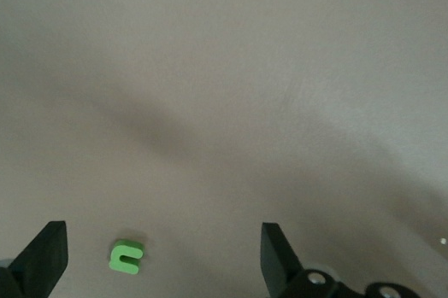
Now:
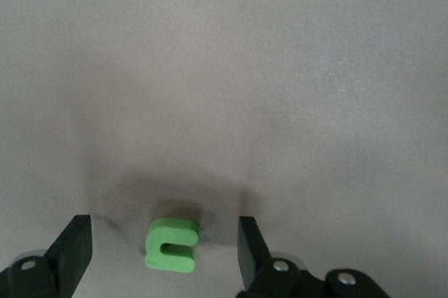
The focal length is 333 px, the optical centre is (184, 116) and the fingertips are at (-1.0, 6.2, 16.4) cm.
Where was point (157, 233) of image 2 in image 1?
[118, 248]
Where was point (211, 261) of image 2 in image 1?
[150, 269]
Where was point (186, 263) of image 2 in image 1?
[134, 268]
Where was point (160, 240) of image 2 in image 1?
[120, 253]
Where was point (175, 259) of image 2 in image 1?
[128, 265]
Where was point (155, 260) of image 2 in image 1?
[115, 264]
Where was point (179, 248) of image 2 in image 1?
[131, 259]
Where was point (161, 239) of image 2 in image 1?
[120, 252]
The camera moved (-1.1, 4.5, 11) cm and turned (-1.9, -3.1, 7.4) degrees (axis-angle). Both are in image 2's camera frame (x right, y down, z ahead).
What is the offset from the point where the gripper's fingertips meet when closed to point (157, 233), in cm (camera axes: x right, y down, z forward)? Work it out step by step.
Match in image 1: (118, 248)
Lens distortion: small
With the camera's turn undone = (118, 248) rotated by (1.9, 3.1, -7.4) degrees = (154, 241)
Disparity in y = 241 - 233 = 8 px, too small to triangulate
Estimated depth ~ 14.8 cm
Right of the camera = (x - centre x) * depth / focal length = (157 - 184) * 14.8 / 333 = -1.2 cm
Down from the camera = (y - centre y) * depth / focal length = (233 - 116) * 14.8 / 333 = 5.2 cm
Offset = (right, down, depth) - fingertips = (-1.2, 5.2, 14.8) - (-1.0, 6.2, 16.4) = (-0.2, -1.0, -1.6) cm
Between the fingers? maybe
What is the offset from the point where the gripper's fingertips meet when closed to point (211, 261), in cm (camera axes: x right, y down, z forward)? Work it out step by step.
Match in image 1: (150, 269)
Lens distortion: small
With the camera's turn undone = (150, 269) rotated by (1.9, 3.1, -7.4) degrees = (187, 257)
Disparity in x = 187 - 211 = -24 px
Pixels from centre = 187 - 184 = 3 px
Depth = (focal length * move right - pixels from centre * move ahead) / disparity = (333 * (-1.1) - 3 * 11) / (-24) = (-366.3 - 33) / (-24) = -399.3 / (-24) = 16.6 cm
Right of the camera = (x - centre x) * depth / focal length = (211 - 184) * 16.6 / 333 = 1.3 cm
Down from the camera = (y - centre y) * depth / focal length = (261 - 116) * 16.6 / 333 = 7.2 cm
Offset = (right, down, depth) - fingertips = (1.3, 7.2, 16.6) - (-1.0, 6.2, 16.4) = (2.3, 1.0, 0.2) cm
Between the fingers? maybe
